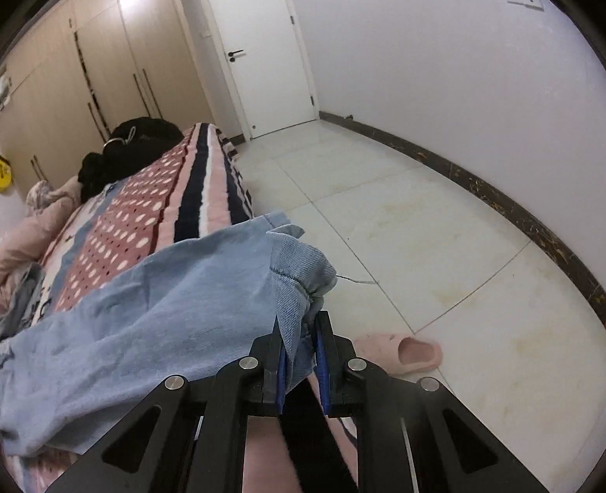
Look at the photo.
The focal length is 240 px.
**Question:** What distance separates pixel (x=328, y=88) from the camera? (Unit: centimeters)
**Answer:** 199.5 cm.

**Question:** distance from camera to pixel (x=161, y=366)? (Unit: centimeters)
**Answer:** 10.1 cm.

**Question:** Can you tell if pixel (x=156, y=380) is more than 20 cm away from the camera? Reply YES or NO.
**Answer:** NO.

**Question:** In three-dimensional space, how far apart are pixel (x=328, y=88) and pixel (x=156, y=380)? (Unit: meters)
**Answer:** 2.522 m.

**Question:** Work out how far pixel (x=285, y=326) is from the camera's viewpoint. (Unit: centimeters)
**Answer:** 9.2 cm.

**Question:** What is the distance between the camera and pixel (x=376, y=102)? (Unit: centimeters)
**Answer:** 148.9 cm.

